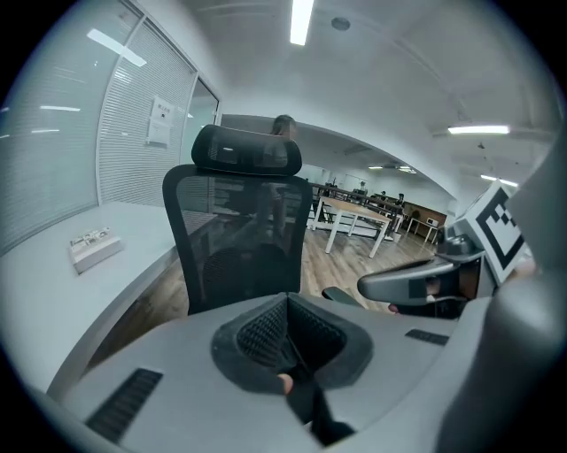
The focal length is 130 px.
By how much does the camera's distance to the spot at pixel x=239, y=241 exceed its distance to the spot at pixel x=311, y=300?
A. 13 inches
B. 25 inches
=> A
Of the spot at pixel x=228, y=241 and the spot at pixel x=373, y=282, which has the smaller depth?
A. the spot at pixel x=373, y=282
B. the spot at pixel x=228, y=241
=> A
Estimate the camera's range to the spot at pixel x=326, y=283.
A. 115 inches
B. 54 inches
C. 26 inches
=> B
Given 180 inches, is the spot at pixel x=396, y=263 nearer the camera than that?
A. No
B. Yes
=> B
